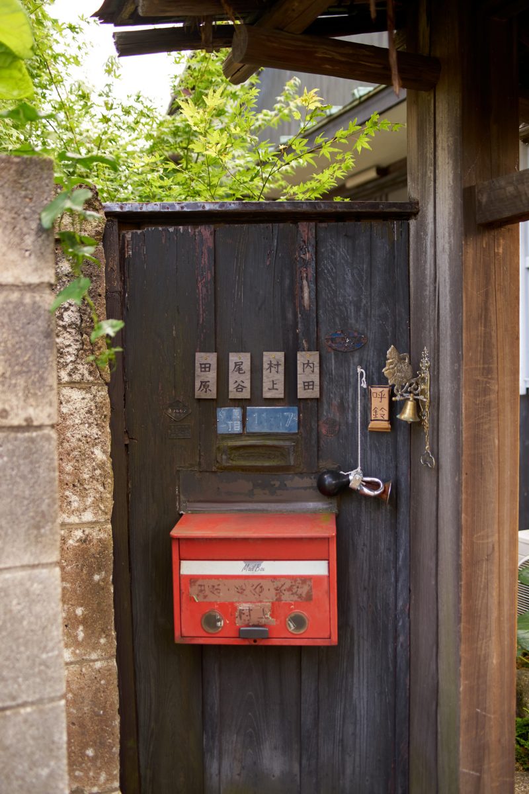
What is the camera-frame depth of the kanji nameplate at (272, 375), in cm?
257.8
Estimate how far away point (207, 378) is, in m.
2.580
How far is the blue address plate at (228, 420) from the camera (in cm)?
260.0
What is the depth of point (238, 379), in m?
2.582
